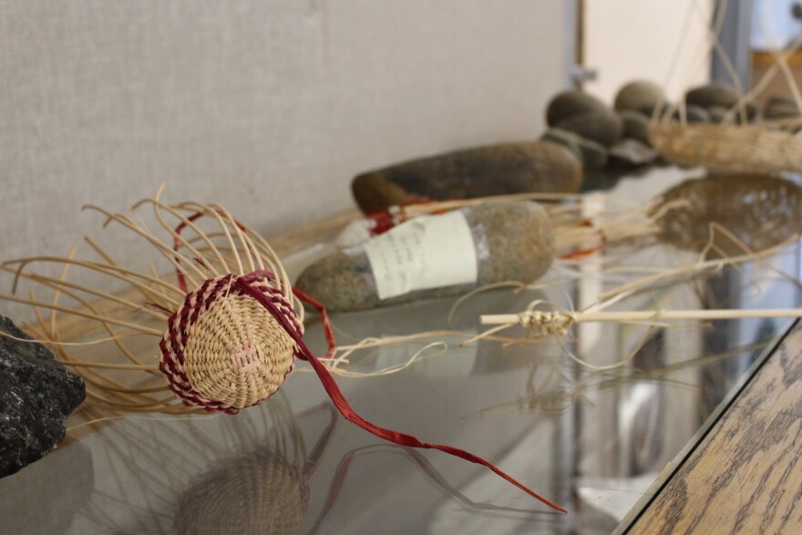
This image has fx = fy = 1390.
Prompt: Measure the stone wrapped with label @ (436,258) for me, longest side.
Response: 16.6 cm

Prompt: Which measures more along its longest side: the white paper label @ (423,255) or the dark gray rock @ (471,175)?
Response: the dark gray rock

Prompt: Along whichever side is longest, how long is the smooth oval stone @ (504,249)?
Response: 16.8 cm

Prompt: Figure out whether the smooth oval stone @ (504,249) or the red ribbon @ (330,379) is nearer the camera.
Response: the red ribbon

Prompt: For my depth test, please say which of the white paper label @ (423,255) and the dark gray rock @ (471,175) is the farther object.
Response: the dark gray rock

